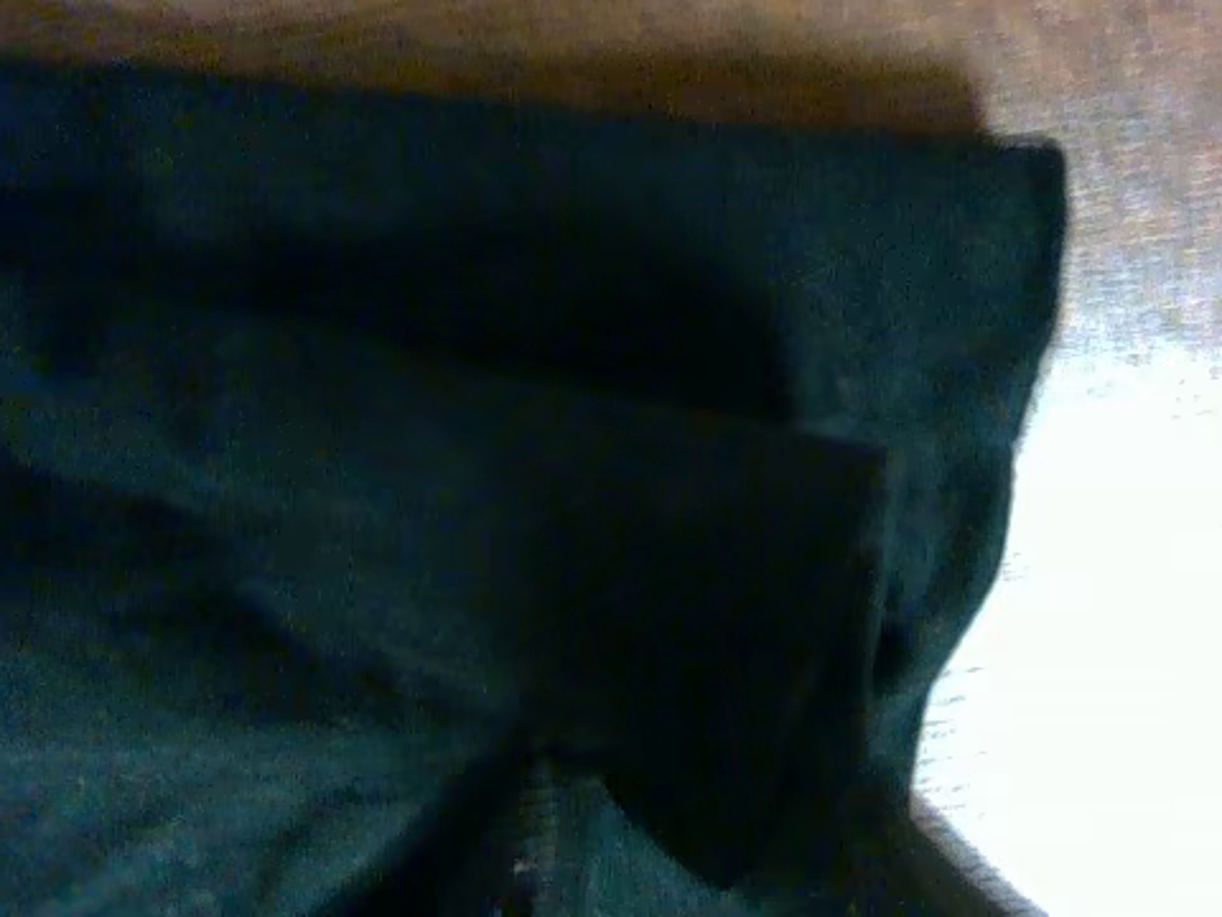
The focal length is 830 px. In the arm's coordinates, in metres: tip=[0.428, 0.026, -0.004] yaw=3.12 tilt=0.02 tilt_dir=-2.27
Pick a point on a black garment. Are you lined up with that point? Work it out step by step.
Black garment: at (441, 424)
Where the gripper would land: (673, 758)
Error right in the picture ~ -0.023 m
Error up in the picture ~ 0.041 m
Picture right, in the arm's axes = (cos(yaw), sin(yaw)) = (cos(3.12), sin(3.12)) = (-1.000, 0.022)
Picture up, in the arm's axes = (-sin(yaw), cos(yaw)) = (-0.022, -1.000)
Move = error right * picture right + error up * picture up = -0.023 * (-1.000, 0.022) + 0.041 * (-0.022, -1.000) = (0.022, -0.042) m
New position = tip + move = (0.428, 0.026) + (0.022, -0.042) = (0.450, -0.016) m
Length of the move = sqrt(0.022**2 + (-0.042)**2) = 0.047 m
Lined up (within 0.02 m)? 0.047 >= 0.02, so no
